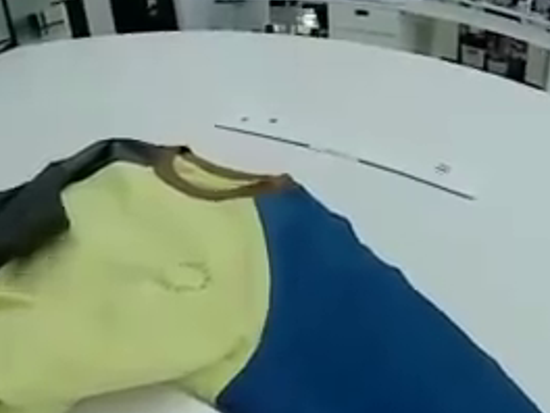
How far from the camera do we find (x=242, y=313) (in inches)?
9.60

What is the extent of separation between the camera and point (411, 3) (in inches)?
87.31

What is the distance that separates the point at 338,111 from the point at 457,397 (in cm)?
41.4

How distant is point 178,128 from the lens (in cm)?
51.6

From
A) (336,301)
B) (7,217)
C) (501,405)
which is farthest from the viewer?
(7,217)

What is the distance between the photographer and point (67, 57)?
110.9cm

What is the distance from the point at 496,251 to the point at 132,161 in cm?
33.2

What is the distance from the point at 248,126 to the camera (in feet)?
1.665

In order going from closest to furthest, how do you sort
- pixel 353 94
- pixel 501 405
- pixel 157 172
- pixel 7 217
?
pixel 501 405, pixel 7 217, pixel 157 172, pixel 353 94

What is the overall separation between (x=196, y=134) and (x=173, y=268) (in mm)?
248

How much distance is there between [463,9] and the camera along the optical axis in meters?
2.612

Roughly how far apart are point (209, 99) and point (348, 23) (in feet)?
6.102

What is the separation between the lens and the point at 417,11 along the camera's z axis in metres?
2.036

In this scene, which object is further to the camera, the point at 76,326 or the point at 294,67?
the point at 294,67

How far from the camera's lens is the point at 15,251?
0.274m

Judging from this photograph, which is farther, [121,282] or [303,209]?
[303,209]

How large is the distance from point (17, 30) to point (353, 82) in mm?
6366

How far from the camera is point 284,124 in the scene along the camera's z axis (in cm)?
51.2

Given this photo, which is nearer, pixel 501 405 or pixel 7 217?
pixel 501 405

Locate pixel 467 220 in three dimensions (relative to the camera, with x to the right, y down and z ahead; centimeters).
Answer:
(16.3, 0.4, 34.7)

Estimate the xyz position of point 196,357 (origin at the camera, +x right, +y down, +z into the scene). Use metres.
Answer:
(-0.038, 0.075, 0.205)

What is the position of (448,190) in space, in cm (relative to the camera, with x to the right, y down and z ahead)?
(16.2, -2.1, 38.8)

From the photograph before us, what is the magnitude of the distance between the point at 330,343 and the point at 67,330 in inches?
5.63
